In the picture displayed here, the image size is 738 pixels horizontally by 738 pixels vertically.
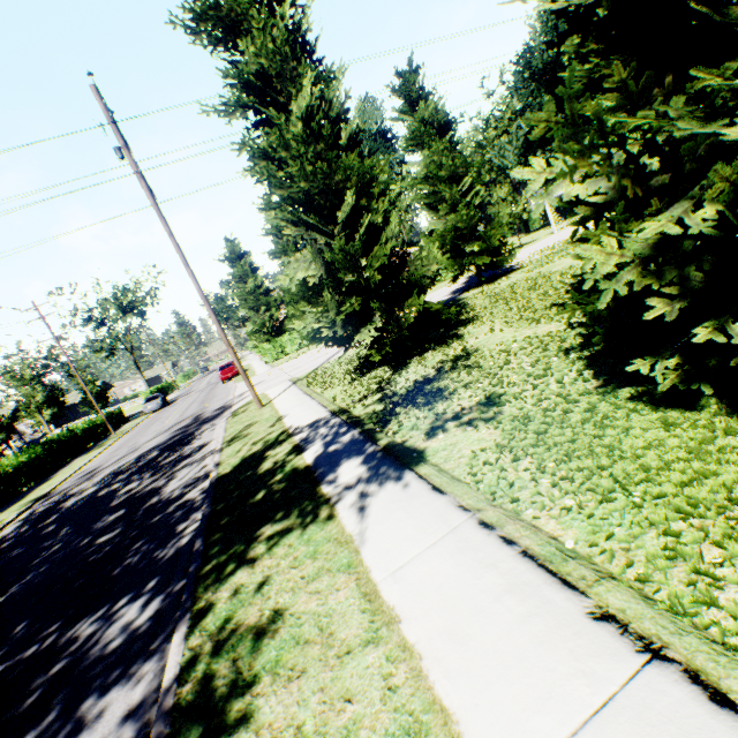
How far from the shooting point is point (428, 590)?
314 centimetres

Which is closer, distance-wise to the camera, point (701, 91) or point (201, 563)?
point (701, 91)

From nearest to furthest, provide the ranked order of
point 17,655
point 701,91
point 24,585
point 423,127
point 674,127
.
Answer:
point 674,127 → point 701,91 → point 17,655 → point 24,585 → point 423,127

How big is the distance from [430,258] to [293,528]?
806cm

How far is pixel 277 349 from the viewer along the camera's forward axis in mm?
33906

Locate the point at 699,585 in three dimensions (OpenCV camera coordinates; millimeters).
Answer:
(2161, 1414, 2414)

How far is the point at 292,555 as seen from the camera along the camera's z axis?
14.5 feet

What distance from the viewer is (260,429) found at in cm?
1112

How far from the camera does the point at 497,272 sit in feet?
83.1

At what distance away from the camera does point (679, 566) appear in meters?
2.57

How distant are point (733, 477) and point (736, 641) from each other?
1.43 metres

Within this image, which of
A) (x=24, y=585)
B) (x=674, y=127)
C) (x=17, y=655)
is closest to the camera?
(x=674, y=127)

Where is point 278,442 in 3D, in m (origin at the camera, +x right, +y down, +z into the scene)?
(-2.23, 1.80, 9.08)

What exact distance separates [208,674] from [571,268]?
1616 centimetres

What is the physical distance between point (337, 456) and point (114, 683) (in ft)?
12.9

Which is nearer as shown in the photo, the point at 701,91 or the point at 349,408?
the point at 701,91

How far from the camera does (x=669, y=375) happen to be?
3705 millimetres

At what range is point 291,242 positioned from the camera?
100 feet

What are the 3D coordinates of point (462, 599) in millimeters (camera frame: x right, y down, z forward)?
(746, 1826, 2930)

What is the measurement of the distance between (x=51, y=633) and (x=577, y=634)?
690 centimetres

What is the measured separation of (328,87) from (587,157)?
9184 millimetres

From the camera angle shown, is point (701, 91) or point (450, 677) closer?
point (450, 677)

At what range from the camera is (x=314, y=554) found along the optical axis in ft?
14.0
